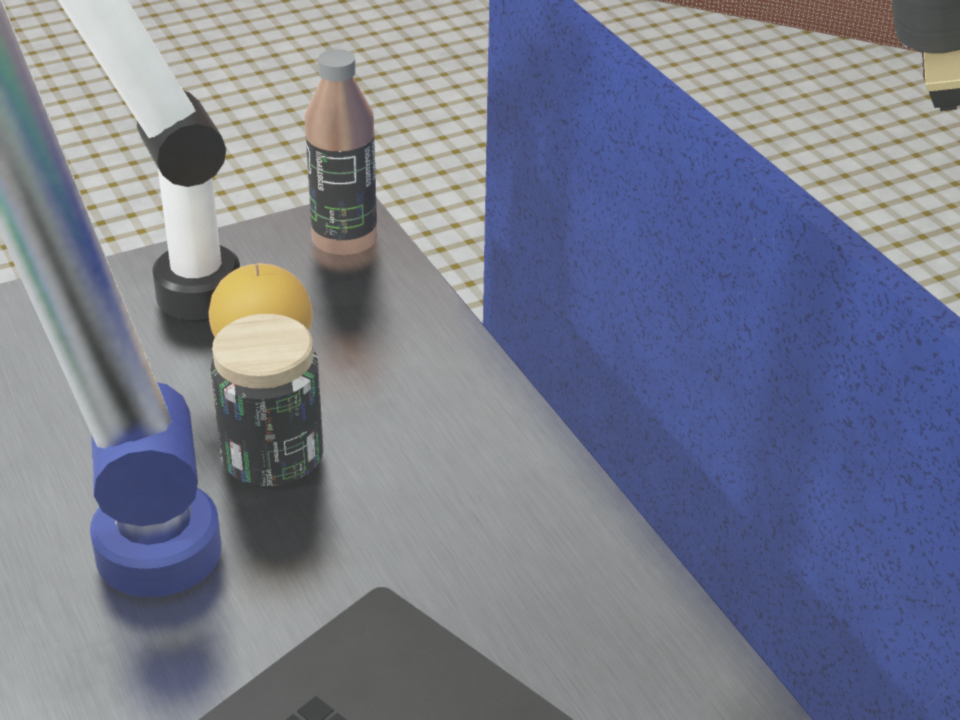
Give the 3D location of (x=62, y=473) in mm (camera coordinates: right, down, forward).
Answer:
(-301, 82, 1160)

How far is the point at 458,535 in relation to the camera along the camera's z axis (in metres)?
1.117

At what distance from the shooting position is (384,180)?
296.3 centimetres

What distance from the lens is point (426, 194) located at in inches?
115.27

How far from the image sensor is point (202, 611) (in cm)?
105.9

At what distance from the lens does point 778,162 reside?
3.033 m

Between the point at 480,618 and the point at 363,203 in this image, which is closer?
the point at 480,618

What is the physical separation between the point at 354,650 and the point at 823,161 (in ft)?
7.279

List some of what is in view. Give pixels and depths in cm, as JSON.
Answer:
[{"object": "bottle", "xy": [341, 159], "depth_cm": 132.1}]

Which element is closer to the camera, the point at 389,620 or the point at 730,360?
the point at 389,620

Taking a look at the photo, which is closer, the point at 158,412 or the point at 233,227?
the point at 158,412

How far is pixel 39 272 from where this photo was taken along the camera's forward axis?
2.991 ft

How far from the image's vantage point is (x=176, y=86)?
119.5 centimetres

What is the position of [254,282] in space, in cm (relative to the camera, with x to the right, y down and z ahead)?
(-17.2, -5.9, 122.3)

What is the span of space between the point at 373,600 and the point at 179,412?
176 mm

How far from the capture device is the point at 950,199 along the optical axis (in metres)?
2.941

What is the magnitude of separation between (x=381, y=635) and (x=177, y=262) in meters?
0.403

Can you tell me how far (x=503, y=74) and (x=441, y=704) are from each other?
2.132ft
